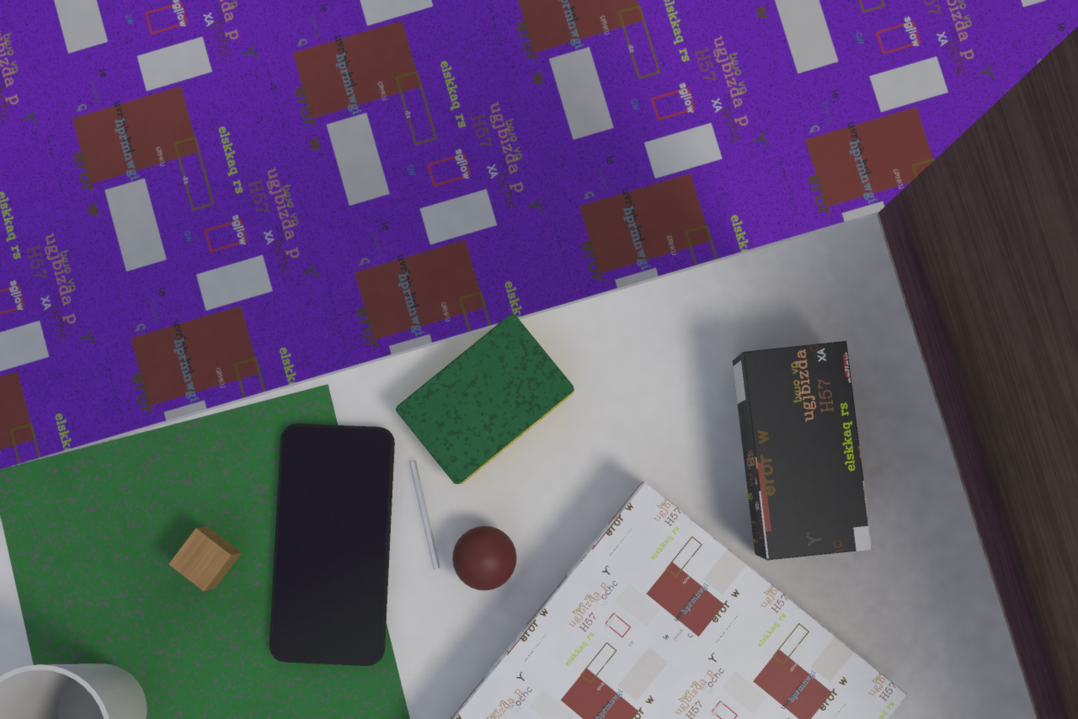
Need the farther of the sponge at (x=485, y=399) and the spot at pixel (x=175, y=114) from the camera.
The spot at pixel (x=175, y=114)
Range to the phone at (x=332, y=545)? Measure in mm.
About 977 millimeters
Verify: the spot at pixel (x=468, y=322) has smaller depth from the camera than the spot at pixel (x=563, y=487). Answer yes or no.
No
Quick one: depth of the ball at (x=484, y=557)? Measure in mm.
About 940 millimeters
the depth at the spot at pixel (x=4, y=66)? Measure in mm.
About 1771 millimeters
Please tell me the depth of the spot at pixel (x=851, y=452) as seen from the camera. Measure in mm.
About 909 millimeters
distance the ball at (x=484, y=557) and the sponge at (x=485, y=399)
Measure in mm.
About 105 millimeters
